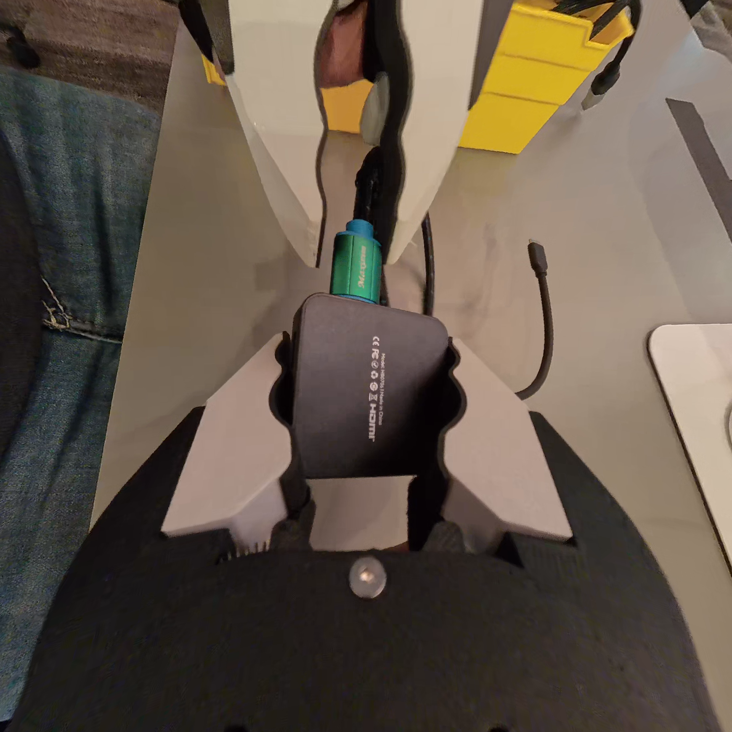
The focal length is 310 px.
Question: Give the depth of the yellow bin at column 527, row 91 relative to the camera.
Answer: 248 millimeters

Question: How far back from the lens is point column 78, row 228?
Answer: 218 millimeters

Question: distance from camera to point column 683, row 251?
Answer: 321 millimeters

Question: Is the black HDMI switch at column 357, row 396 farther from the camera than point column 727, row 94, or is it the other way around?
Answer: point column 727, row 94

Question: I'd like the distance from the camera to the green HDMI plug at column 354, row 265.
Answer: 113 millimeters

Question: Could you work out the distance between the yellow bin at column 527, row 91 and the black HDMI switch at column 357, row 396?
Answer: 303 millimeters

